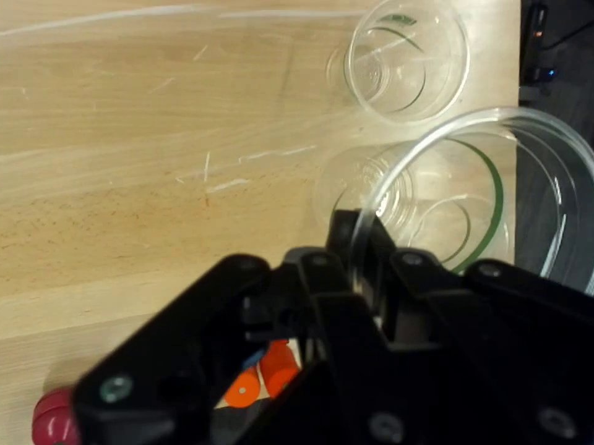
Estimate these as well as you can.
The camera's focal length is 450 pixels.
Distance, the spot at pixel (41, 84) to the spot at pixel (285, 43) in m?
My estimate is 0.227 m.
Is the separation between the spot at pixel (62, 394) and the camera under 0.9 m? Reply YES or NO.
YES
The spot at pixel (440, 299) and the spot at pixel (285, 43): how much farther off is the second one in m?
That's about 0.334 m.
distance camera the spot at pixel (176, 133)
I need it in m.
It's about 0.432 m away.
How far back from the lens is the spot at pixel (168, 83) in m?
0.423 m, roughly.
Work out how far the spot at pixel (375, 18) is from the camera's viewpoint. I need it in m.
0.447 m.
What's the distance to the spot at pixel (41, 84) from the camera position in m?
Around 0.402 m.
